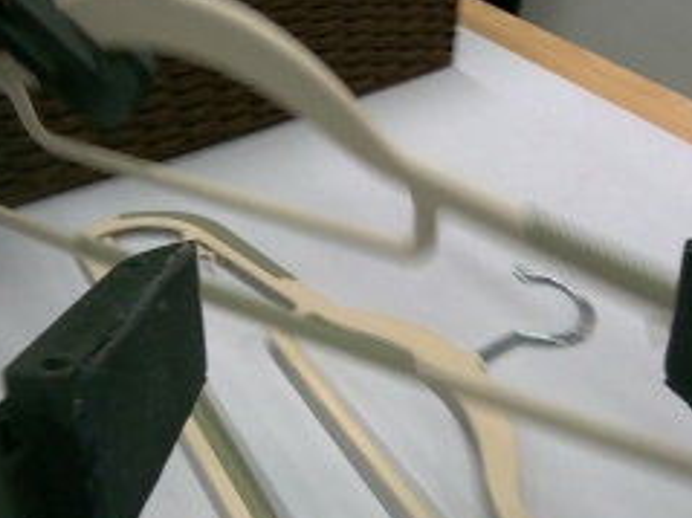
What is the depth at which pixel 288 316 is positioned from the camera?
1.062ft

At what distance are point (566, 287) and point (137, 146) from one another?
28.6 cm

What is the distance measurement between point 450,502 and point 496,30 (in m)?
0.511

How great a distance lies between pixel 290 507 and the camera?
10.30 inches

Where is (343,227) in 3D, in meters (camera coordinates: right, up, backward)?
(-0.001, 0.019, -0.378)

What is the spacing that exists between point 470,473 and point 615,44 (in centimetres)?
157.5

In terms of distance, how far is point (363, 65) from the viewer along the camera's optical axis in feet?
1.586

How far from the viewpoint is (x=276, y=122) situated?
471 mm

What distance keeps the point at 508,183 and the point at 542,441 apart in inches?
7.48

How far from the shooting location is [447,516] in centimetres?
25.6

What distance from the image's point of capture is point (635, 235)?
1.222 ft

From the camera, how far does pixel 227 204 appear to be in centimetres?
40.0

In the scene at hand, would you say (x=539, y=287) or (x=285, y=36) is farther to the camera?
(x=285, y=36)

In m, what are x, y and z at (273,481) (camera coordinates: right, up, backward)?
(-0.030, -0.094, -0.270)

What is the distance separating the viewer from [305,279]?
0.357m

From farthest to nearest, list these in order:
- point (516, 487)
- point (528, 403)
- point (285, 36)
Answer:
point (285, 36) → point (528, 403) → point (516, 487)

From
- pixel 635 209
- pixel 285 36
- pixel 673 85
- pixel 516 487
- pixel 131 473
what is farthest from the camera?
pixel 673 85

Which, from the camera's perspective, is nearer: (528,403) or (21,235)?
(528,403)

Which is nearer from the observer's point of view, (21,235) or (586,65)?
(21,235)

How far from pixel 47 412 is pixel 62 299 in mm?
315

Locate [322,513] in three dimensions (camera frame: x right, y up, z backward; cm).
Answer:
(-0.9, -10.3, -25.9)

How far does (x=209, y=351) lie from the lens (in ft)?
1.056

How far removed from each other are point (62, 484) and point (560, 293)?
0.311 meters
